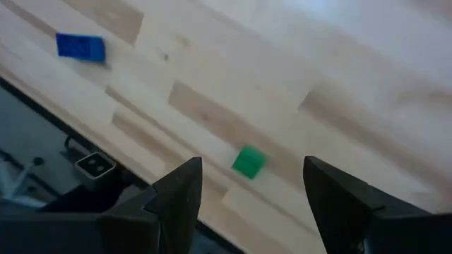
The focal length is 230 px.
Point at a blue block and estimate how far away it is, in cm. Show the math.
Location: (79, 46)
Edges: (57, 45), (105, 49)
Span in the image = sqrt((105 - 57)^2 + (49 - 45)^2) = 48 px
Actual span ≈ 7.1 cm
Distance = focal length * actual span / span in the image = 230 * 7.1 / 48 = 34.0 cm
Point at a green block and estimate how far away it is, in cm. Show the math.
Location: (250, 161)
Edges: (243, 173), (257, 149)
Span in the image = sqrt((257 - 243)^2 + (173 - 149)^2) = 28 px
Actual span ≈ 3.6 cm
Distance = focal length * actual span / span in the image = 230 * 3.6 / 28 = 29.6 cm
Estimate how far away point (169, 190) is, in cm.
7.3
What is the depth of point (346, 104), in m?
0.252
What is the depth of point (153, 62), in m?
0.313
